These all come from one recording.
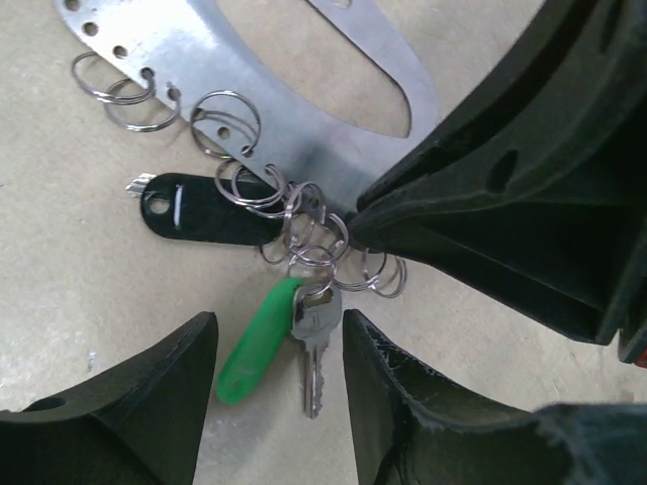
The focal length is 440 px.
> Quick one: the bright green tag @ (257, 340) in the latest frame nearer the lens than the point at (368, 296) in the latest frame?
Yes.
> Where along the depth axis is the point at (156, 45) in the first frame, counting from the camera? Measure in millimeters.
139mm.
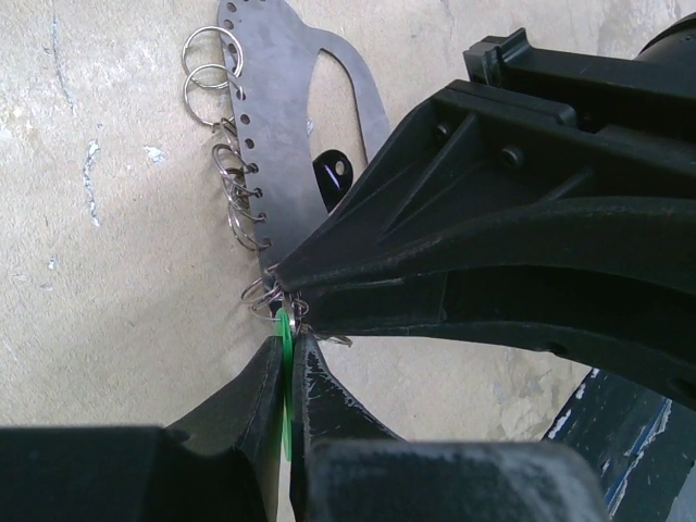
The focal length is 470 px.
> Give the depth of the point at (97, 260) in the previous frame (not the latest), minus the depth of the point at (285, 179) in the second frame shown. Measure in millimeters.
-60mm.
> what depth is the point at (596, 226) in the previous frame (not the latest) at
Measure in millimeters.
97mm.
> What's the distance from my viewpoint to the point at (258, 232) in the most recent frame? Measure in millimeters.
186mm.
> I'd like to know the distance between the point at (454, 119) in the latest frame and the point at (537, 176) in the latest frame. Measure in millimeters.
34mm.
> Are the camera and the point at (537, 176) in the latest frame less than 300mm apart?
Yes.
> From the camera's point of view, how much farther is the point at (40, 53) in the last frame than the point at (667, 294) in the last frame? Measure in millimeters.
28mm.
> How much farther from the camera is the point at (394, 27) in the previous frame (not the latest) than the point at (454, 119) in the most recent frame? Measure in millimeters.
28mm.
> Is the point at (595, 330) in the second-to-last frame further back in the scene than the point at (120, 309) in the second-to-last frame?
No.
